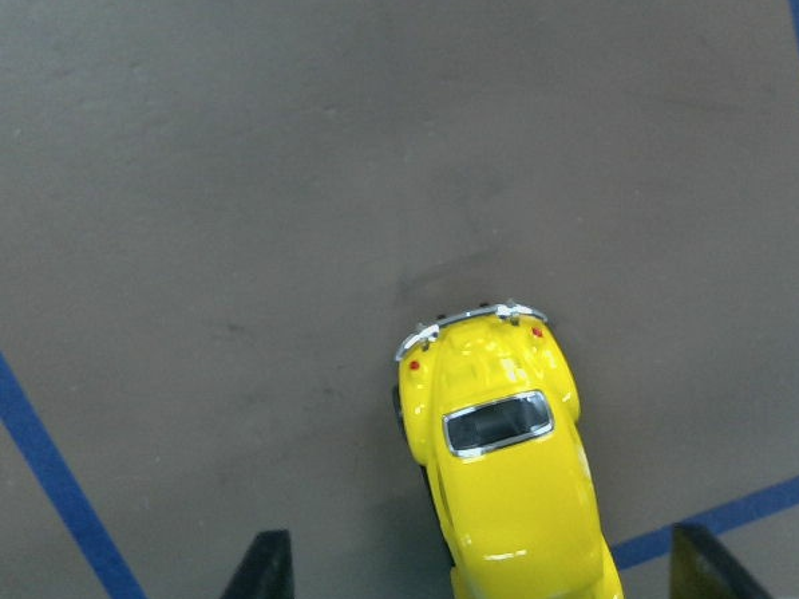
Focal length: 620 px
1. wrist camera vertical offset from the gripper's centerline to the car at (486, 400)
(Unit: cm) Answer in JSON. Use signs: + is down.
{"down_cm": -3.9}
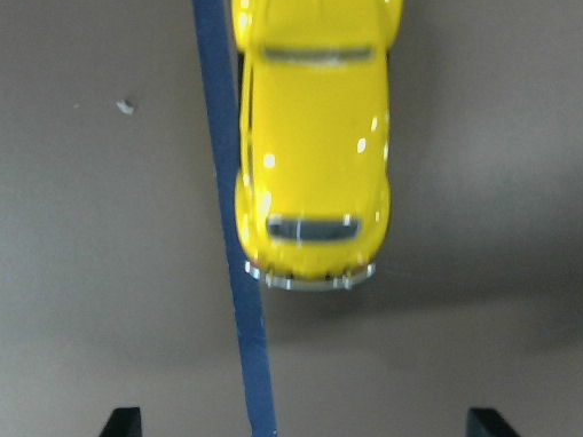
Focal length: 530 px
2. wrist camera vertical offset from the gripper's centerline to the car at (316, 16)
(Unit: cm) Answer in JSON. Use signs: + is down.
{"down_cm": -11.4}
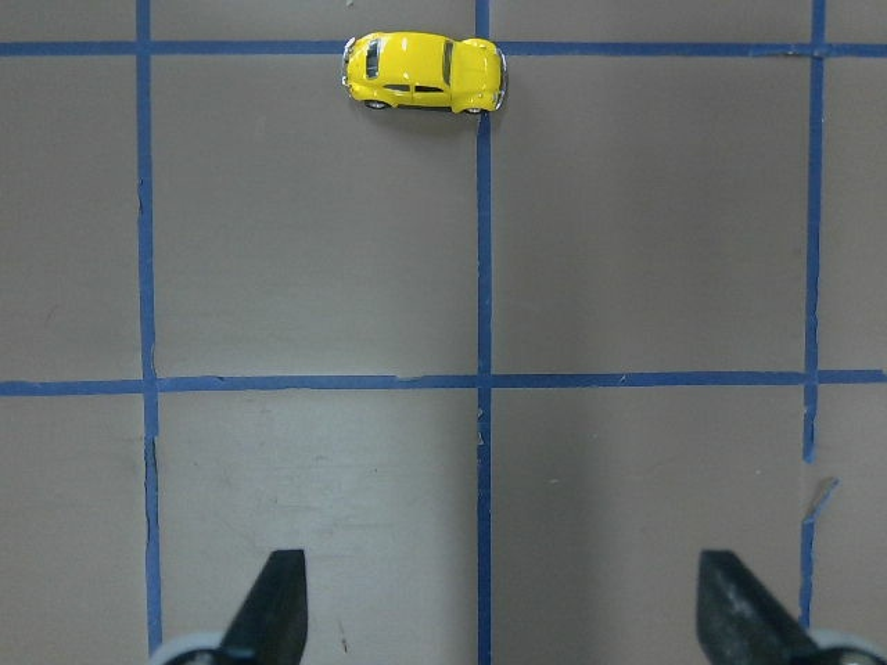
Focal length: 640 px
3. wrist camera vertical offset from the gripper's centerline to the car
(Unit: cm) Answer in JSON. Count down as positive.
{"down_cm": -20.3}
